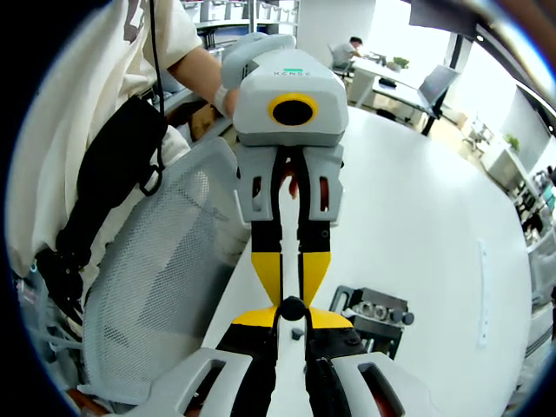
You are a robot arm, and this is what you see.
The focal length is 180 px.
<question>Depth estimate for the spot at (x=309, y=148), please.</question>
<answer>Looks like 13.6 cm.</answer>
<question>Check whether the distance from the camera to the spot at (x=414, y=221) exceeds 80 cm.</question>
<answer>no</answer>
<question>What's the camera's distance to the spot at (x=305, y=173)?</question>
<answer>Roughly 13.7 cm from the viewpoint.</answer>
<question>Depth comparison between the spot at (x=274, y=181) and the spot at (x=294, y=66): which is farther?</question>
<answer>The farther one is the spot at (x=274, y=181).</answer>
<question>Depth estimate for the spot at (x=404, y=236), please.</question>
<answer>Somewhere near 32.0 cm.</answer>
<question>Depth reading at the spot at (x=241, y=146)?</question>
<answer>Estimated at 13.3 cm.</answer>
